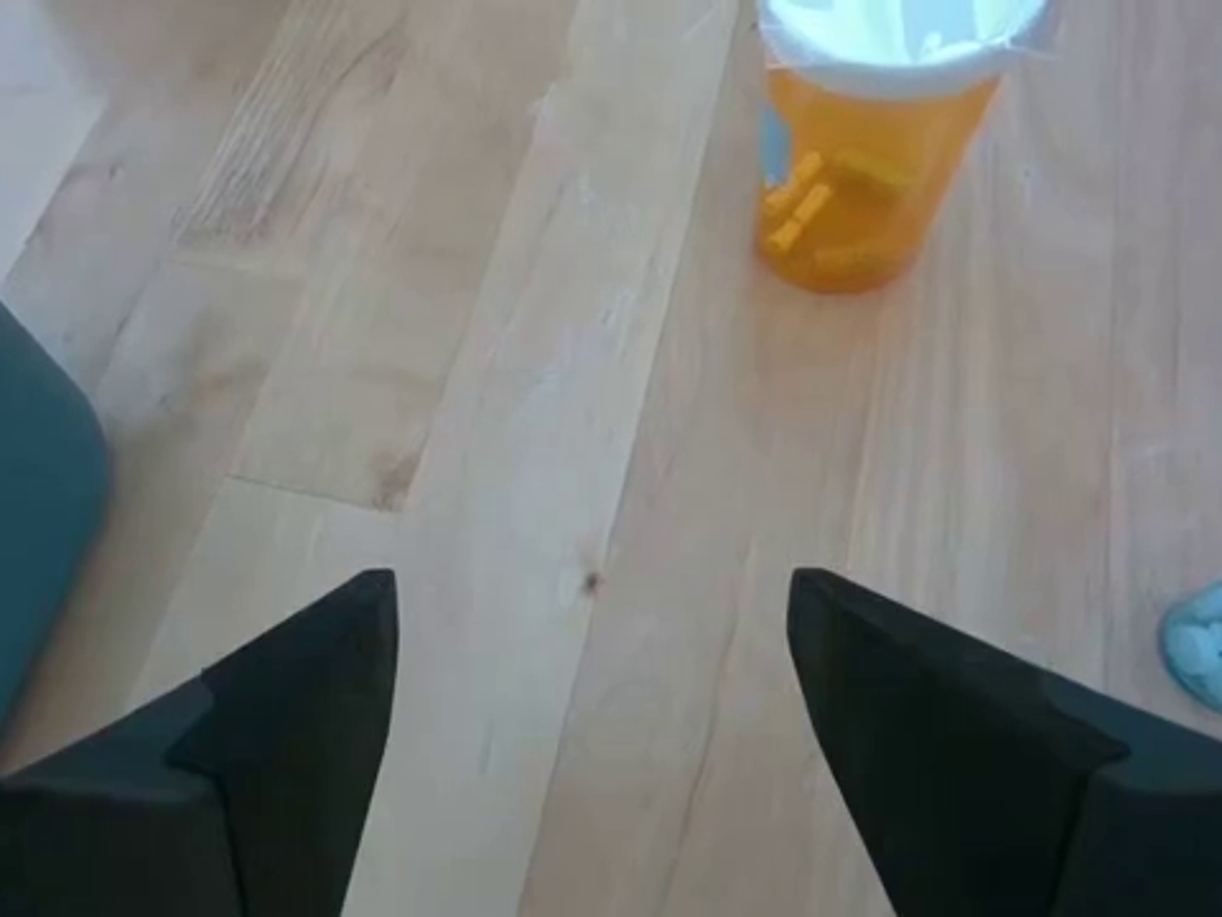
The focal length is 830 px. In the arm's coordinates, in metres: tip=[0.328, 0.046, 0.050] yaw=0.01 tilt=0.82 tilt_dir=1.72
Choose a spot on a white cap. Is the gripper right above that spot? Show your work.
White cap: at (882, 49)
Spot straight below the gripper: (621, 695)
Error right in the image ~ 0.049 m
Error up in the image ~ 0.086 m
Image right, in the arm's axes = (cos(yaw), sin(yaw)) = (cos(0.01), sin(0.01)) = (1.000, 0.010)
Image up, in the arm's axes = (-sin(yaw), cos(yaw)) = (-0.010, 1.000)
Move = error right * image right + error up * image up = 0.049 * (1.000, 0.010) + 0.086 * (-0.010, 1.000) = (0.048, 0.086) m
Target = tip + move = (0.328, 0.046) + (0.048, 0.086) = (0.376, 0.132) m
Length of the move = sqrt(0.048**2 + 0.086**2) = 0.098 m
Lined up (within 0.02 m)? 0.098 >= 0.02, so no
